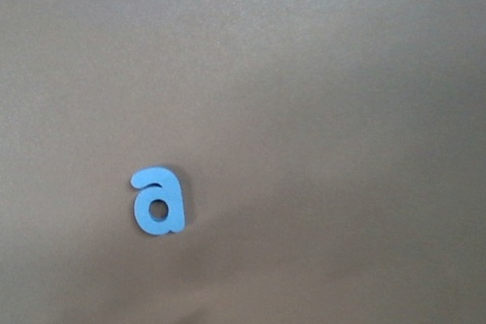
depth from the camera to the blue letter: 7.8 inches
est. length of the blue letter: 1.3 inches
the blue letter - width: 0.9 inches
